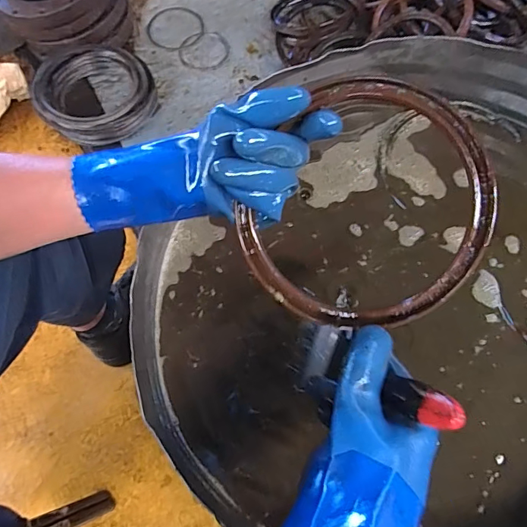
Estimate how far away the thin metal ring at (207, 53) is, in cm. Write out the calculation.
Opposite edges: (177, 52), (230, 52)
Real span ≈ 11.4 cm
Span in pixels = 230 − 177 = 53 px
Focal length ≈ 450 px
Depth = focal length × real span / span in pixels = 450 × 11.4 / 53 = 96.8 cm
